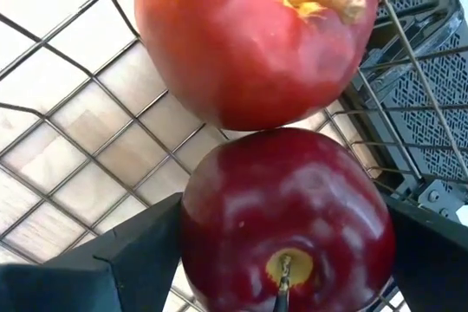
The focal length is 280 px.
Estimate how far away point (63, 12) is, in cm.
12.0
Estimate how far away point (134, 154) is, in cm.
14.3
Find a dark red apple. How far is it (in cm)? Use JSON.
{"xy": [281, 199], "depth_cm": 7.3}
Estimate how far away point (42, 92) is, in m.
0.124
